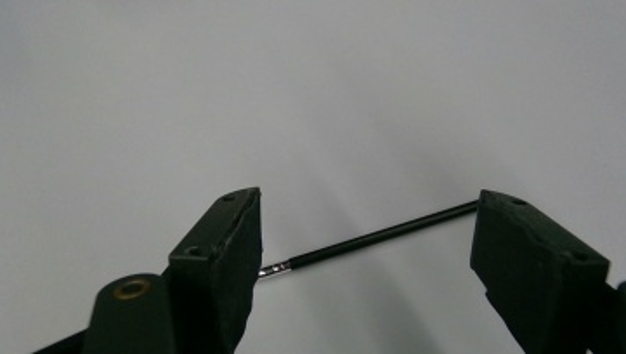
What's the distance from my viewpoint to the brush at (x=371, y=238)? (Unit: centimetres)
17.9cm
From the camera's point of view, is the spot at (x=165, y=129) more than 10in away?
No
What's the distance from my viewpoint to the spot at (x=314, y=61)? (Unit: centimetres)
23.2cm
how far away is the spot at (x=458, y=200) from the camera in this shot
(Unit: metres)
0.187m
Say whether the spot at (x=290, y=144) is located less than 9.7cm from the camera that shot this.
No
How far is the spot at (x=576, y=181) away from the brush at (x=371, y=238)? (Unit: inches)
4.4in
